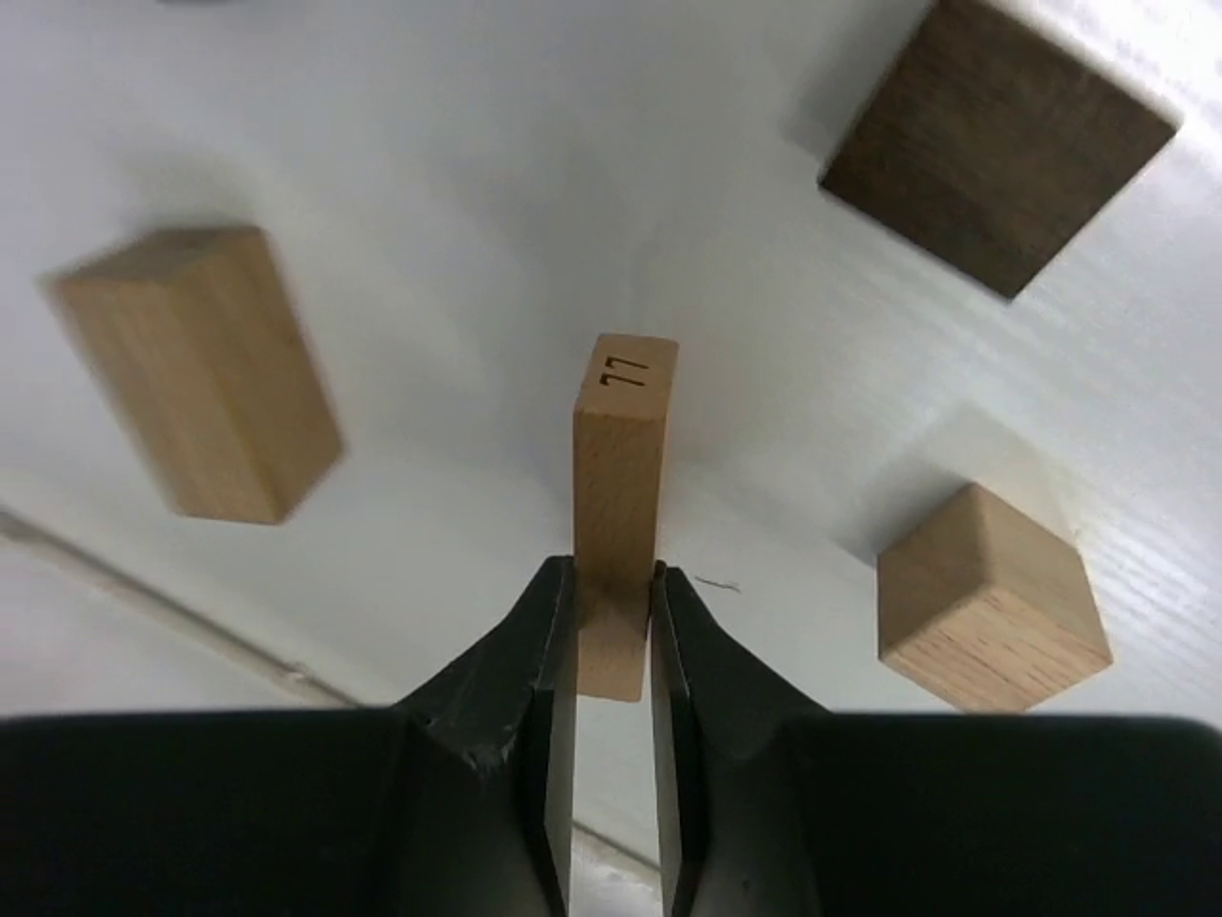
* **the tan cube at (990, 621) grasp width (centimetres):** 4.3
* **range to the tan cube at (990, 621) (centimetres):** 13.3
